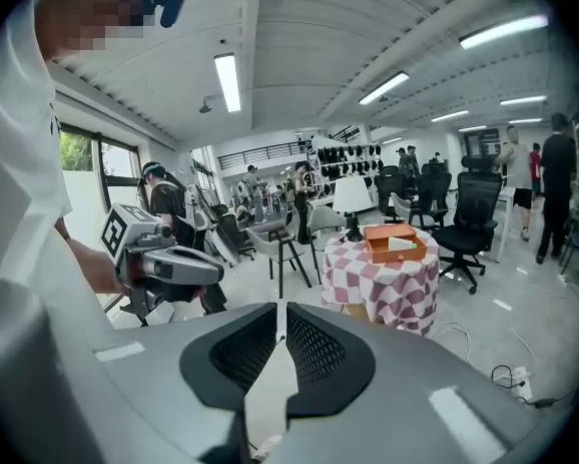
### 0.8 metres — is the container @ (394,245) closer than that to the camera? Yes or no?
Yes.

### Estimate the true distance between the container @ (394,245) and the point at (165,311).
~217 centimetres

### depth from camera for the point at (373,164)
About 368 centimetres from the camera.

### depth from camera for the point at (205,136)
I'd say 302 centimetres.

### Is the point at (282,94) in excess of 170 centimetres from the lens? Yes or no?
Yes.

